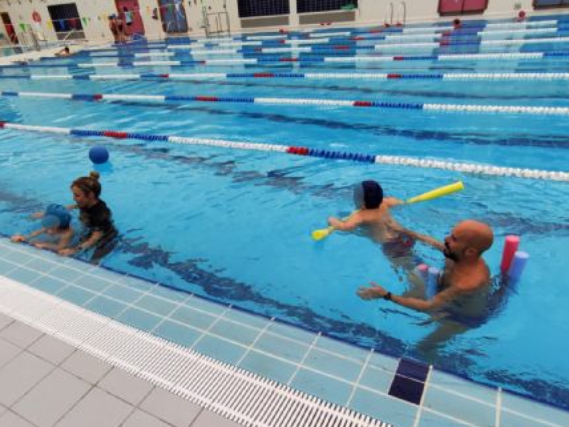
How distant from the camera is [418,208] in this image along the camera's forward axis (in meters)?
3.69

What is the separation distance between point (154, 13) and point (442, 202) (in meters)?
19.4

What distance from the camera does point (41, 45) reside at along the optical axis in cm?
2048

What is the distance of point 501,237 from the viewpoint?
330 centimetres

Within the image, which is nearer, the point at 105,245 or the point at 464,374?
the point at 464,374

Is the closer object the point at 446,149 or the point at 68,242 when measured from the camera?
the point at 68,242

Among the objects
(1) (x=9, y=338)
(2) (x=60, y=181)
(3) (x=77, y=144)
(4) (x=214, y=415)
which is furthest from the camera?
(3) (x=77, y=144)

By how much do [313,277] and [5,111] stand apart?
798 centimetres

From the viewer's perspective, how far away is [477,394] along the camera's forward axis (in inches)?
69.9

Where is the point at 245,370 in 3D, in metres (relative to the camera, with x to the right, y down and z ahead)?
(-0.18, 0.71, 1.87)

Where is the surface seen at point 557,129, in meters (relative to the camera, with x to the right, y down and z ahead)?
(3.25, -1.01, 5.09)

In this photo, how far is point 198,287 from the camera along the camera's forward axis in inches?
117

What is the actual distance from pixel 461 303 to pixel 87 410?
2.00 metres

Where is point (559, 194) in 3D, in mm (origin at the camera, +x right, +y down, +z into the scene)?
(2406, -172, 3775)

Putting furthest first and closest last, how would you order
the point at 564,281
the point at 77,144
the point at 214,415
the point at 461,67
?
the point at 461,67 → the point at 77,144 → the point at 564,281 → the point at 214,415

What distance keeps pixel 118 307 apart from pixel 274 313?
993 millimetres

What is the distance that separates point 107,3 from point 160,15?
3353 mm

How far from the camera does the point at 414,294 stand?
8.95 ft

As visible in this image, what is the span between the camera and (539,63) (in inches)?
309

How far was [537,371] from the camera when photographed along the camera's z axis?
2.31 metres

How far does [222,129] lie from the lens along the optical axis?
5982 millimetres

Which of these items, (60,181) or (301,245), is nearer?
(301,245)

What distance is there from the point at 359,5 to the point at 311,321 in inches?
613
